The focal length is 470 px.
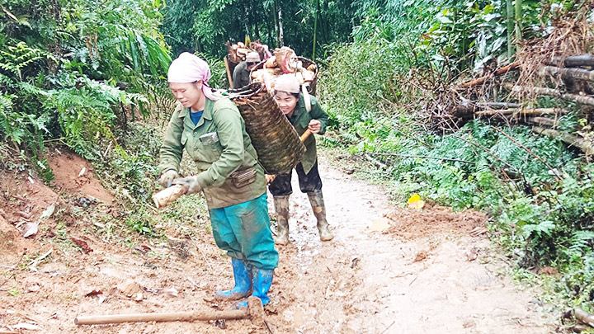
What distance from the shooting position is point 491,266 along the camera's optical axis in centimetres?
337

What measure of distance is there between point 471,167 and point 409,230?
42.5 inches

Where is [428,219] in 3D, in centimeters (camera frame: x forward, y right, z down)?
(452, 126, 50)

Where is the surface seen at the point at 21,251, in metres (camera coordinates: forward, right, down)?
(3.19, -1.86, 0.57)

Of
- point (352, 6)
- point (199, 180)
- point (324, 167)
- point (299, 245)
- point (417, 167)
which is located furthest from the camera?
point (352, 6)

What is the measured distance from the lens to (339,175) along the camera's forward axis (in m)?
6.91

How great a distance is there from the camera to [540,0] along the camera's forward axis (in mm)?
5453

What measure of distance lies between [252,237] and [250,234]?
0.02 m

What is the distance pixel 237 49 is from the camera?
9.24 meters

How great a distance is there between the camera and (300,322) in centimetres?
341

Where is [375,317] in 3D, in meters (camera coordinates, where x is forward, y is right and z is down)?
(3.21, 0.53, 1.02)

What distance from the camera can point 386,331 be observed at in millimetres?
3014

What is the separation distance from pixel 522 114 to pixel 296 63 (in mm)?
2448

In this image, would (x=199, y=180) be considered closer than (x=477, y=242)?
Yes

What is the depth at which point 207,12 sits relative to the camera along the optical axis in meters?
15.1

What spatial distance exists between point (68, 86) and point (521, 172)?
13.6 feet

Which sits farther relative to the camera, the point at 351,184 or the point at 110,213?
the point at 351,184

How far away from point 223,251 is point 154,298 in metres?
1.21

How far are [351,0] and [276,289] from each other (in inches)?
473

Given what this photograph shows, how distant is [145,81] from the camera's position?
6168 millimetres

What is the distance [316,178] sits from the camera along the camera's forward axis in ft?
15.1

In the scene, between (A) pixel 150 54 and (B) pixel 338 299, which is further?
(A) pixel 150 54

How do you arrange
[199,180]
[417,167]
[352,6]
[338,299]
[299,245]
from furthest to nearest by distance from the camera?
[352,6] → [417,167] → [299,245] → [338,299] → [199,180]
